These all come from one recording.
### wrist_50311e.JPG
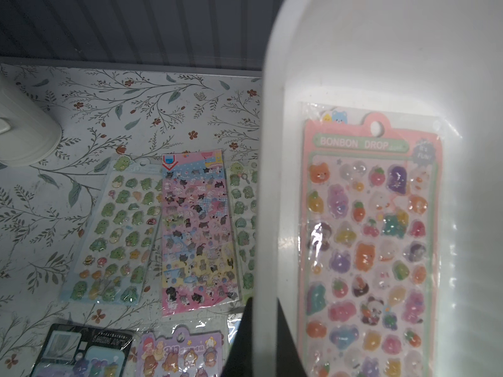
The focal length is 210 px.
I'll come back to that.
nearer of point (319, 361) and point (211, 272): point (319, 361)
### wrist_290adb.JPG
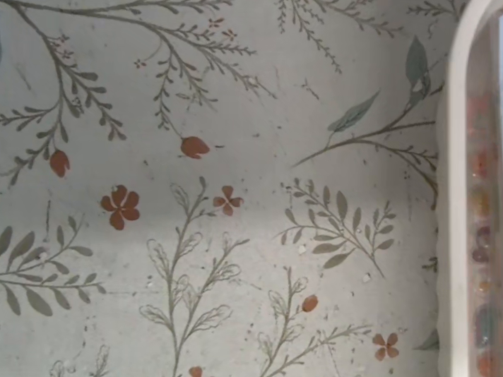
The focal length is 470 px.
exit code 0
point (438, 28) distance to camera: 0.208 m
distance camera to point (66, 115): 0.228 m
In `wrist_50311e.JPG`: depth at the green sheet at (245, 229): 0.310 m
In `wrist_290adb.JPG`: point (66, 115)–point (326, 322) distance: 0.139 m
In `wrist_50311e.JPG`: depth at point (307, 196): 0.122 m
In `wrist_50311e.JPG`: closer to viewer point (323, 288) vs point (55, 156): point (323, 288)
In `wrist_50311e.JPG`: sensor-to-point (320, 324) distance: 0.124 m
